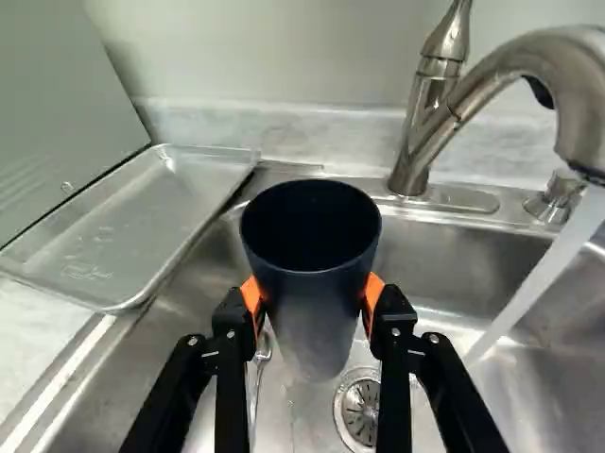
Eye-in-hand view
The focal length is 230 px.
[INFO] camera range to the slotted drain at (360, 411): 34 cm
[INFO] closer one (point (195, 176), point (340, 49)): point (340, 49)
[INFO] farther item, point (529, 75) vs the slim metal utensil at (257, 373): the slim metal utensil at (257, 373)
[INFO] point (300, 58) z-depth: 34 cm
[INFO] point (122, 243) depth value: 30 cm
